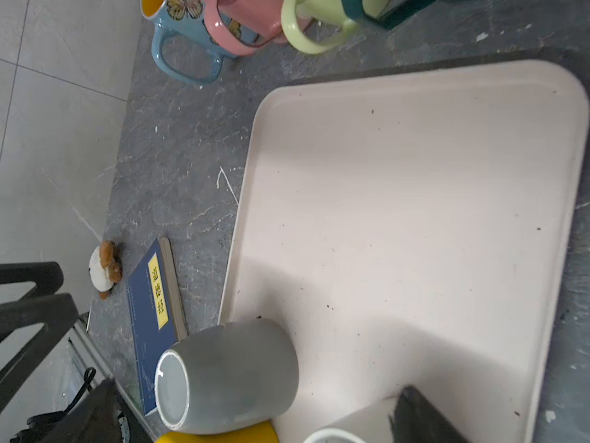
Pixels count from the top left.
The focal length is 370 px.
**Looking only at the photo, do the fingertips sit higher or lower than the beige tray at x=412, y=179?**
Lower.

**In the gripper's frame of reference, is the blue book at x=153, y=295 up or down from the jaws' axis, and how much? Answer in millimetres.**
Down by 254 mm.

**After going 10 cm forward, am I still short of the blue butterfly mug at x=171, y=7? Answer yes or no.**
Yes.

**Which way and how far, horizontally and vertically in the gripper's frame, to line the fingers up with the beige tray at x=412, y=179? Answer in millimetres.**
Right by 109 mm, down by 24 mm.

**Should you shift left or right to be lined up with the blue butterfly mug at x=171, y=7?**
Left.

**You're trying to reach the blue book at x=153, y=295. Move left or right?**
Left.

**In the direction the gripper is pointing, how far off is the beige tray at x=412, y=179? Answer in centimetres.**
Roughly 18.2 cm.

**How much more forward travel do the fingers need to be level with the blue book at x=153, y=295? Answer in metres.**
Roughly 0.327 m.

